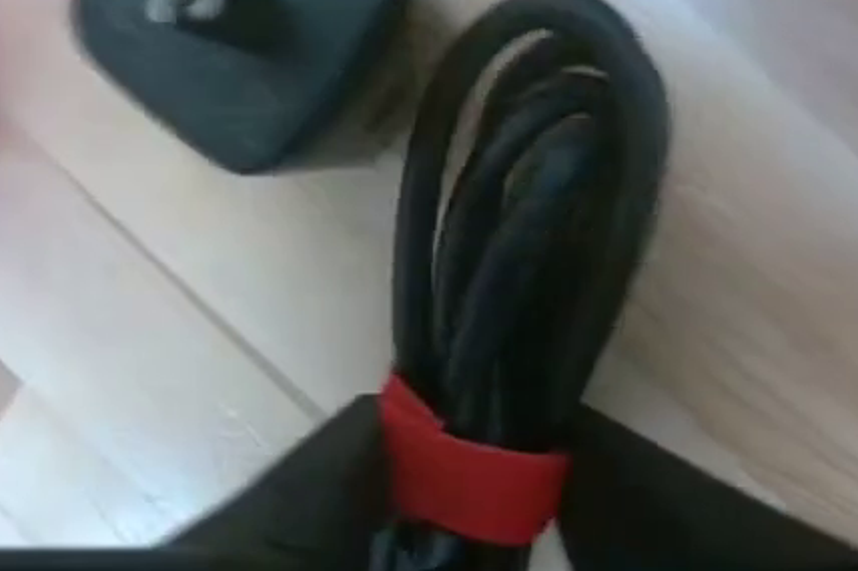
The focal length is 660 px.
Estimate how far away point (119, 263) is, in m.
0.12
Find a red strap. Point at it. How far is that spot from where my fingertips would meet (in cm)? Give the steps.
Where the fingertips would meet: at (467, 418), depth ≈ 10.9 cm
Red strap: at (478, 489), depth ≈ 8.9 cm
Ahead = object depth − fingertip depth = 8.9 − 10.9 = -2.0 cm
Right of the fingertips ≈ 0.0 cm
Down from the fingertips ≈ 0.6 cm
Total distance = √(ahead² + right² + down²) = √((-2.0)² + 0.0² + 0.6²) = 2.1 cm
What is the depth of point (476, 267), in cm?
9.0
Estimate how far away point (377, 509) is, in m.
0.09
